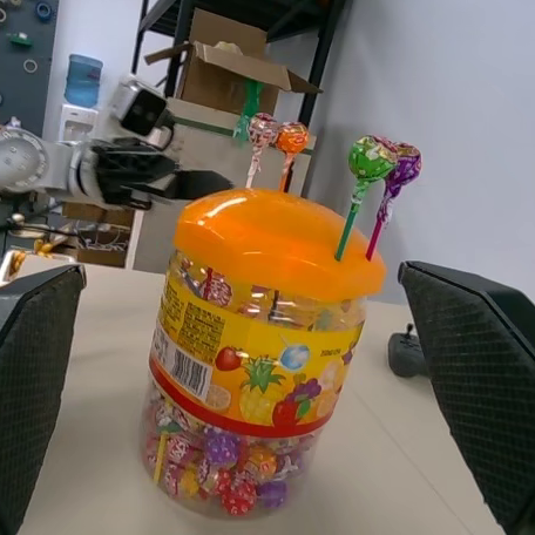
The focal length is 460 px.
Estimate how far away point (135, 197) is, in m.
0.430
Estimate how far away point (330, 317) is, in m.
0.292
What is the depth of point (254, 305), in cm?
28.3
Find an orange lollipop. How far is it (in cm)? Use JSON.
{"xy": [292, 142], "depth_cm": 38.8}
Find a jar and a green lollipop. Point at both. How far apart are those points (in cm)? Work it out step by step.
Jar: at (261, 323), depth ≈ 28.5 cm
Green lollipop: at (373, 158), depth ≈ 27.2 cm
Offset in the image plane ≈ 11.8 cm
Depth offset = 28.5 - 27.2 = 1.3 cm
Total distance = sqrt(offset in the image plane^2 + depth offset^2) = sqrt(11.8^2 + 1.3^2) = 11.9 cm
